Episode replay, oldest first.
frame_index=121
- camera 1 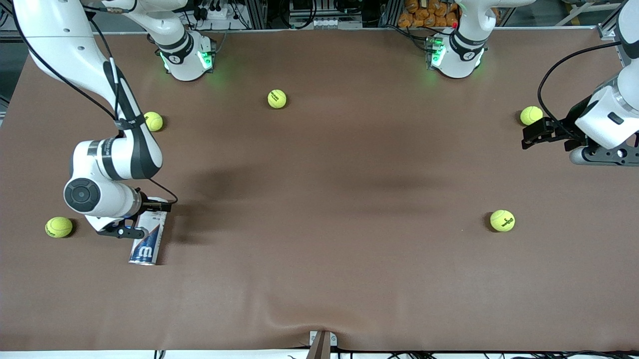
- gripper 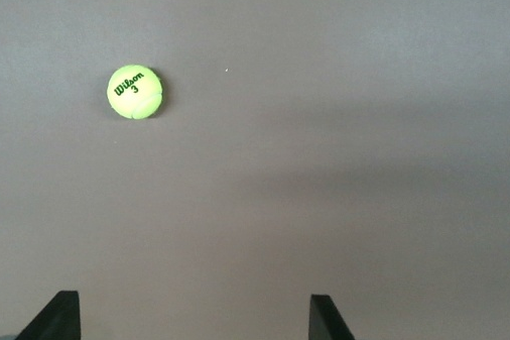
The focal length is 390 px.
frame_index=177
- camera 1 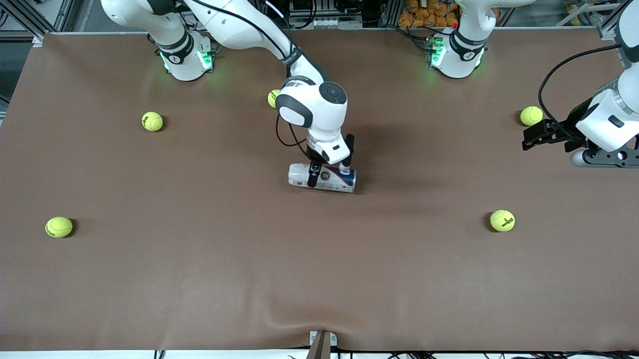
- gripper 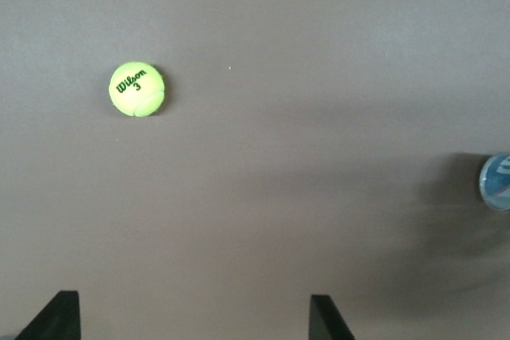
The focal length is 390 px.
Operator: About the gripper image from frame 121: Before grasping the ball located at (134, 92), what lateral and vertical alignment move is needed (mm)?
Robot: left 94mm, up 127mm
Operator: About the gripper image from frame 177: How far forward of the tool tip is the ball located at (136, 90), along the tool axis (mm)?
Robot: 316mm
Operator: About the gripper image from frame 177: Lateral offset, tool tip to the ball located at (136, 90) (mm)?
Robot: left 90mm
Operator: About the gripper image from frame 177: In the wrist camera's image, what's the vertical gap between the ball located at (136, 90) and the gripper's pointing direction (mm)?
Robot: up 129mm
